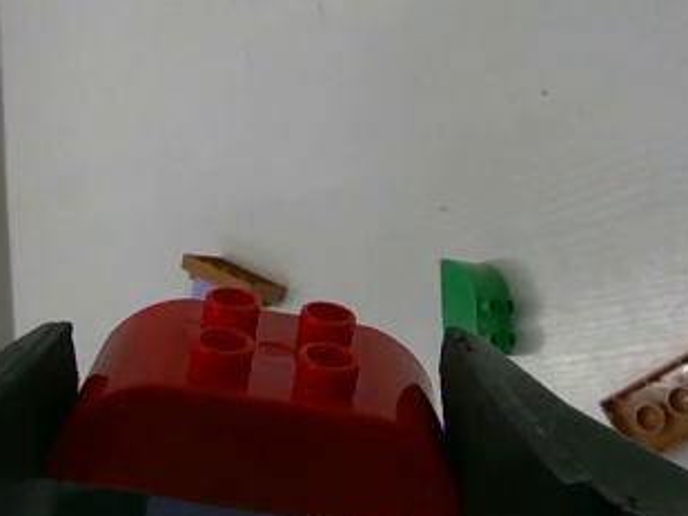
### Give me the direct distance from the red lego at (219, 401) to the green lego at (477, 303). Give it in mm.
302 mm

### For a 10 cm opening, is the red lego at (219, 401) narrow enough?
Yep

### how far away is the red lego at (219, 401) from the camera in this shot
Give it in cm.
12.0 cm

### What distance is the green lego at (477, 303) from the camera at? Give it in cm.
40.7 cm

